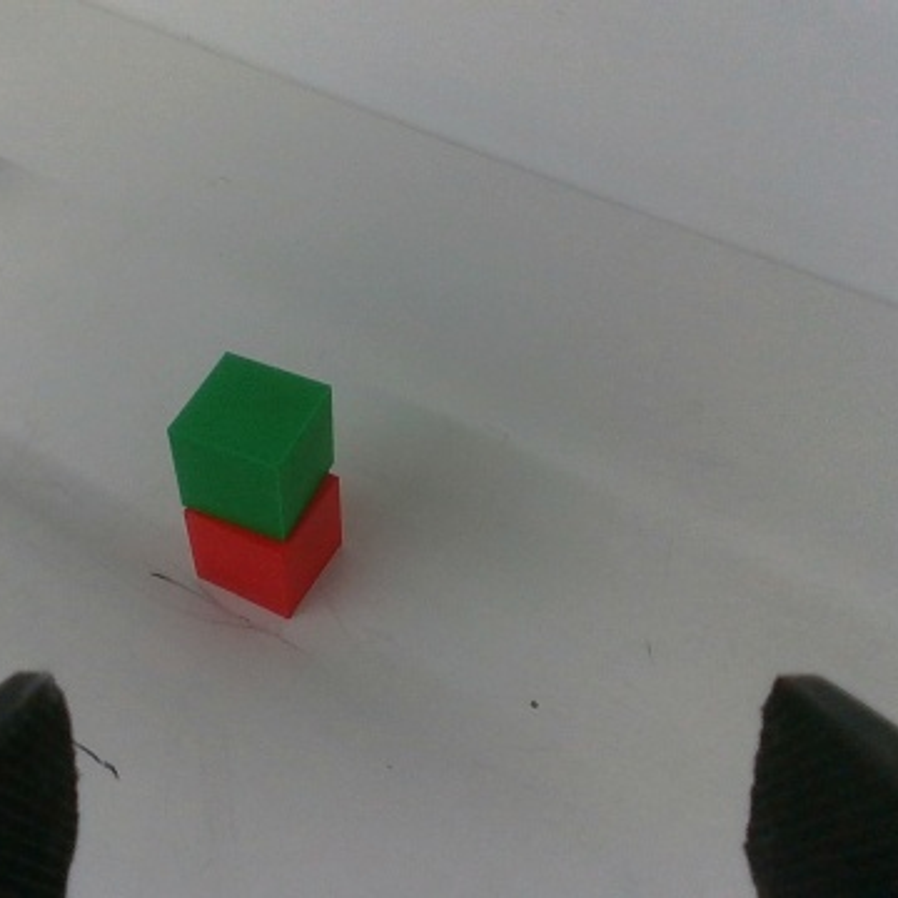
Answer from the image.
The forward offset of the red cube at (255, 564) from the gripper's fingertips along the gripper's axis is 34.6 centimeters.
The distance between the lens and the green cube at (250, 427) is 45.1 centimeters.
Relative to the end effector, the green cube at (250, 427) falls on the left.
